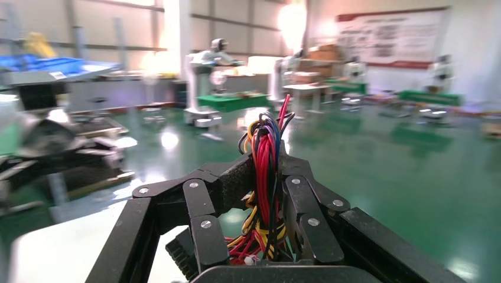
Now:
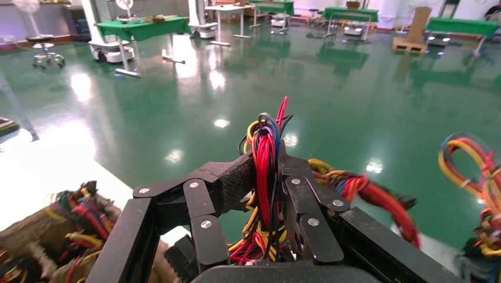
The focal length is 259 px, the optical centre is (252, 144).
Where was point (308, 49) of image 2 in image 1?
[381, 127]
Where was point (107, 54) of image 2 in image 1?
[198, 120]
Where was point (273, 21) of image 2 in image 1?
[346, 99]
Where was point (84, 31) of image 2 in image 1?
[182, 100]
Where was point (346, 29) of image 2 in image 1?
[423, 111]
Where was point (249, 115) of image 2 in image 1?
hidden
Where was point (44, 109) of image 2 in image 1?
[143, 162]
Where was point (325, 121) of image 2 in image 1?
[403, 207]
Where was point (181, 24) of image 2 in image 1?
[263, 99]
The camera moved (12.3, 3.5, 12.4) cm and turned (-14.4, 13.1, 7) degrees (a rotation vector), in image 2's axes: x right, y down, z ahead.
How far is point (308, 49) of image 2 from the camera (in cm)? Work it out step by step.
Match in image 1: (381, 127)
Lens distortion: small
With the camera's turn undone = (381, 127) rotated by (14.4, -13.1, -7) degrees = (312, 51)
Disparity in x = 312 - 308 = 4 px, too small to triangulate
Depth ≈ 475.8 cm
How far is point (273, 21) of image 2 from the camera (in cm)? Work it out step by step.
Match in image 1: (346, 99)
Lens distortion: small
With the camera's turn undone = (346, 99) rotated by (14.4, -13.1, -7) degrees = (278, 24)
Disparity in x = 278 - 273 = 5 px, too small to triangulate
Depth ≈ 637.6 cm
